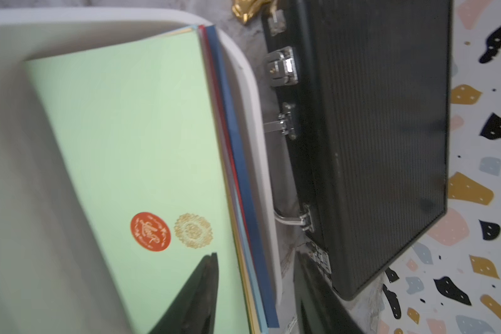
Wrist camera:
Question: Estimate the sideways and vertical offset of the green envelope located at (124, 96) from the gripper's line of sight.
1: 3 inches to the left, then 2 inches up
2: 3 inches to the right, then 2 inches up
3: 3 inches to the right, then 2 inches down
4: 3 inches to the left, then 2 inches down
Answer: 1: 3 inches to the left, then 2 inches up

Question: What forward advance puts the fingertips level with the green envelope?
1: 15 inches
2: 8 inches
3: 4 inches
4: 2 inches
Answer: 4: 2 inches

